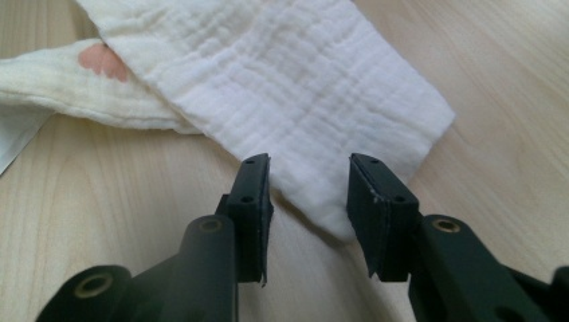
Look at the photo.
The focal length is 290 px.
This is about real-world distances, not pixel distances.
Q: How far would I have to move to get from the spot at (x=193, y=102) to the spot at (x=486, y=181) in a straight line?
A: 0.124m
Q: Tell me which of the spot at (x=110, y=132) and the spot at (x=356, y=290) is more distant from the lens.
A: the spot at (x=110, y=132)
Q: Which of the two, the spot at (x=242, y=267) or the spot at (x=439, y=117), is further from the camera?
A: the spot at (x=439, y=117)
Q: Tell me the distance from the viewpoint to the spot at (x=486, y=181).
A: 0.117m
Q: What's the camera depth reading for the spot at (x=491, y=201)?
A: 0.113m
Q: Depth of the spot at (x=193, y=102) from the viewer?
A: 0.120m
